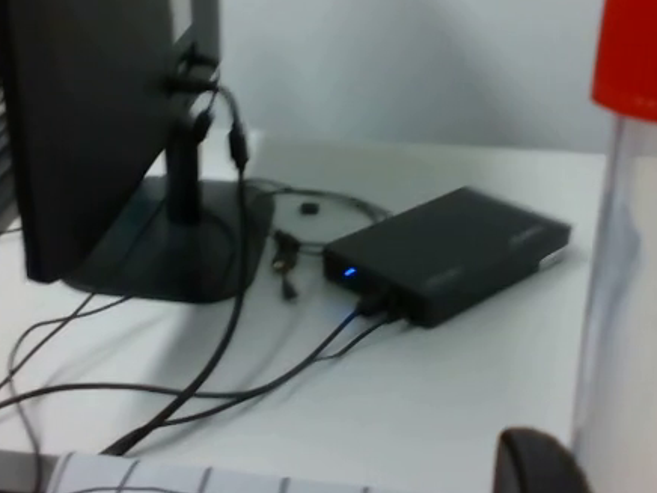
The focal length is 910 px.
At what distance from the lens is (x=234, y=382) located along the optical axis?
21.96 inches

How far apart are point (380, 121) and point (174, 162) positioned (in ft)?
1.090

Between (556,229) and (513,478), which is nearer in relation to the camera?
(513,478)

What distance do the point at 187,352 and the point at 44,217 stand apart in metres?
0.149

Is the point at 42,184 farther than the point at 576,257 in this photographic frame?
No

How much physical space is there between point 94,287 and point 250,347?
0.450 feet

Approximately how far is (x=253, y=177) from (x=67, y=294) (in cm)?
26.1

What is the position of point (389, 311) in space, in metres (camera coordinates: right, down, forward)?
(0.042, 0.045, 0.629)

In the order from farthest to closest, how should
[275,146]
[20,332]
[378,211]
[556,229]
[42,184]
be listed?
1. [275,146]
2. [378,211]
3. [556,229]
4. [20,332]
5. [42,184]

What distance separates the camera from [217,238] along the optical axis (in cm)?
72.1

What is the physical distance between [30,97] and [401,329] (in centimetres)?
29.4

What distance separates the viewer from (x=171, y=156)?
722 millimetres

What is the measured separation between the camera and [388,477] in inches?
19.30

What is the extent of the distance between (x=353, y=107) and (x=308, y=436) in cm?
54.4

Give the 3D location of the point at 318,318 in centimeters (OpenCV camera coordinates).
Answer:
(-0.7, 5.0, 62.6)

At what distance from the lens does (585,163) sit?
889mm

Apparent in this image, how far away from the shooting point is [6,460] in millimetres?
493

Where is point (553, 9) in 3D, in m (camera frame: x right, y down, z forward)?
(0.217, -0.230, 0.901)

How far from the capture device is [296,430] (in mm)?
521

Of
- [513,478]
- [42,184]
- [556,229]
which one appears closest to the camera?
[513,478]

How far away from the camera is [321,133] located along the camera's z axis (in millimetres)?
1014

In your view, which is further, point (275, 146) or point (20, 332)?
point (275, 146)

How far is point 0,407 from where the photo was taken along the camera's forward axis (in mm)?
524
